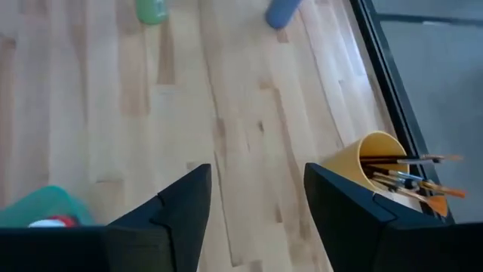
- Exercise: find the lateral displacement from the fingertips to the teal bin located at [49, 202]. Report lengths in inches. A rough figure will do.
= left by 9
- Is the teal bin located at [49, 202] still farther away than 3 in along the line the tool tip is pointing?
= Yes.
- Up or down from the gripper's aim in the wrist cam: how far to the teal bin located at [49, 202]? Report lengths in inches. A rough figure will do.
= down by 5
